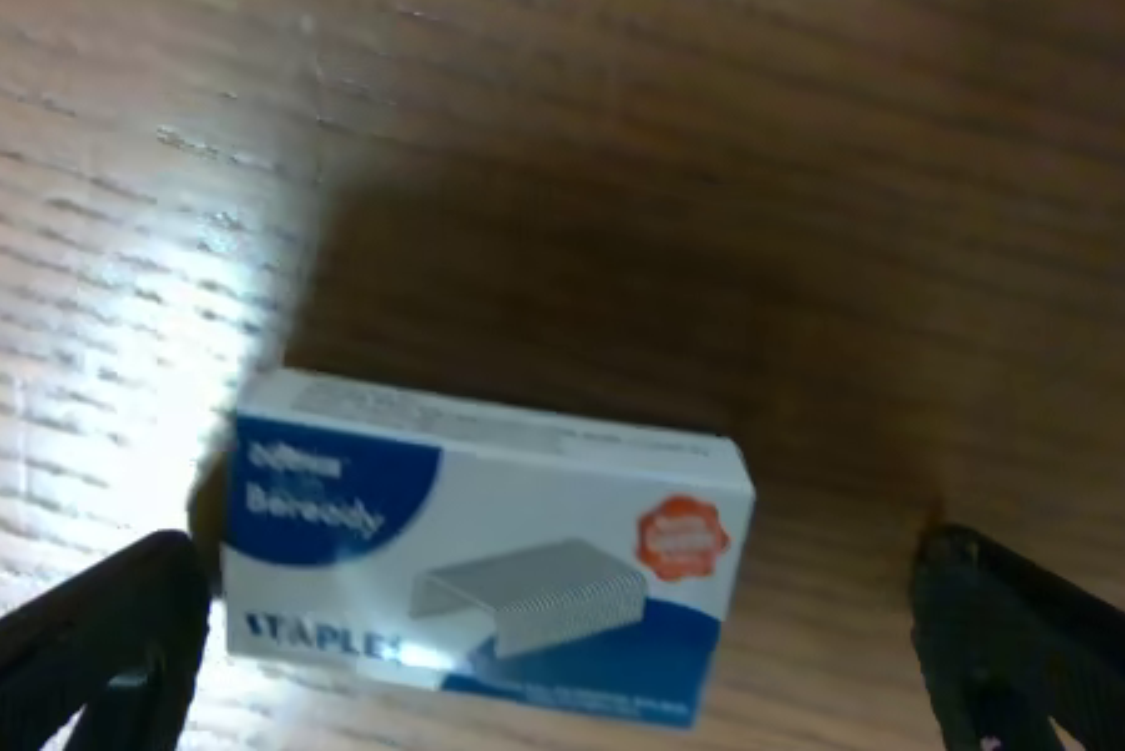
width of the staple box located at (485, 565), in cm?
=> About 3.0 centimeters.
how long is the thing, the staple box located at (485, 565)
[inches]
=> About 2.0 inches.
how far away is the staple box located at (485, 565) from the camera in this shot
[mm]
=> About 79 millimeters.
